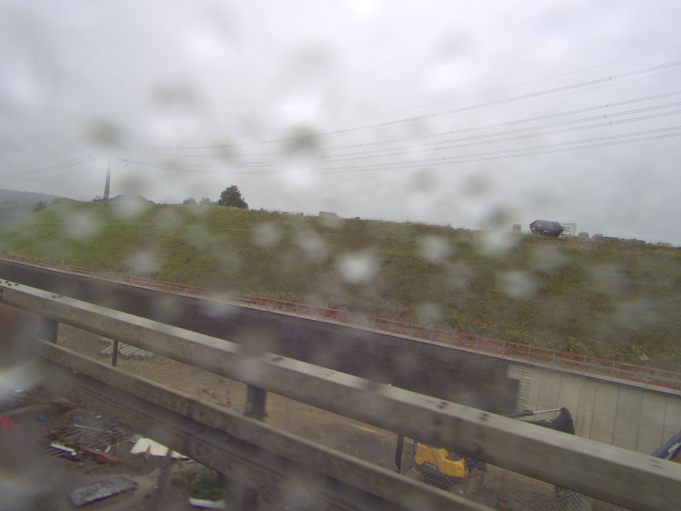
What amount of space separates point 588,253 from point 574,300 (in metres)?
8.21

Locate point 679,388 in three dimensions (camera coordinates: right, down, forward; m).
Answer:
(22.08, 8.40, 29.81)

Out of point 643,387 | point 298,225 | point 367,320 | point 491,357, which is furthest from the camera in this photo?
point 298,225

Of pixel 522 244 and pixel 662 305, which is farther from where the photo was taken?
pixel 522 244

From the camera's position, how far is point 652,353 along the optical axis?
34420 millimetres

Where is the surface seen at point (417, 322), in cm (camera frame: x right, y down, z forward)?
(733, 619, 4217)

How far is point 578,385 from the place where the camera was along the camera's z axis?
3277 centimetres

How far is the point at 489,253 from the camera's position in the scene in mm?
49988

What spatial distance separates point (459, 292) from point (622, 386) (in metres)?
16.2

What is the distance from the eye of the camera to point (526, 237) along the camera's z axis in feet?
178

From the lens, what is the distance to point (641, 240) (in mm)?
49482

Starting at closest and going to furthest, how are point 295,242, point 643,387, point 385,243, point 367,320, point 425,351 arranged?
point 643,387 → point 425,351 → point 367,320 → point 385,243 → point 295,242

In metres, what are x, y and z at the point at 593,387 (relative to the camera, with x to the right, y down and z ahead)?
(18.12, 9.13, 32.36)

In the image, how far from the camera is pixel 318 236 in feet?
210

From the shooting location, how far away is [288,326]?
4597 cm

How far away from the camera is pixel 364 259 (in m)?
54.6

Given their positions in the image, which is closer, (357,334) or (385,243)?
(357,334)

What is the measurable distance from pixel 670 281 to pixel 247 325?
41.0m

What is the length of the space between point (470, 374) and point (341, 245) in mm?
27529

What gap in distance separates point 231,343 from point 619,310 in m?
38.3

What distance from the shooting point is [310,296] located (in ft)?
165

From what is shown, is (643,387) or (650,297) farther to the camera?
(650,297)

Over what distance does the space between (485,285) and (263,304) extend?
2353 cm
